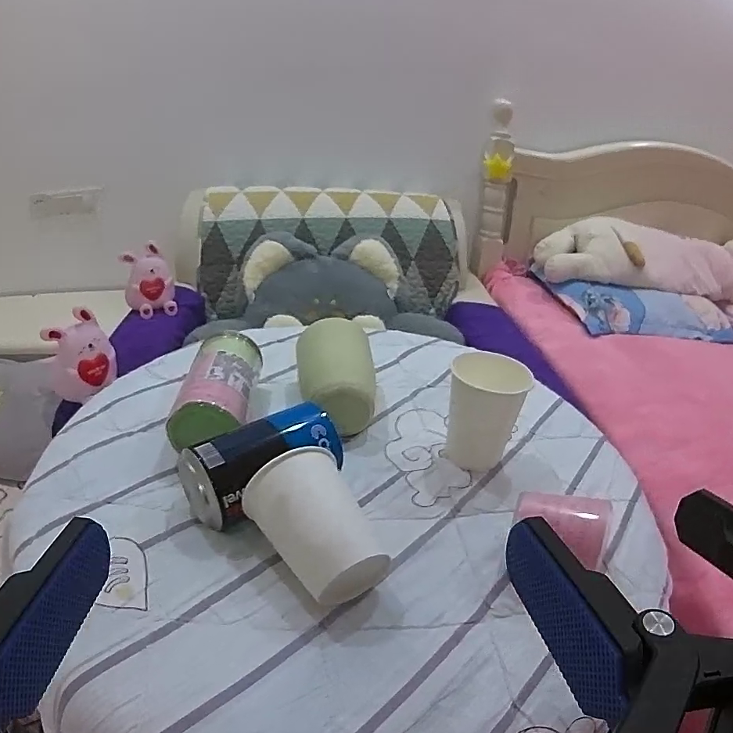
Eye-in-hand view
**With one ping from a sonar on the camera, would it pick up the echo off the grey plush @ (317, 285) after the one off the white paper cup @ (300, 501)?**
Yes

**Rotate this image 180 degrees: would the white paper cup @ (300, 501) then appear higher than the grey plush?**
Yes

**If the camera may only move in a straight line, which of the grey plush or the green cup @ (335, 353) is the longer trip to bump?**
The grey plush

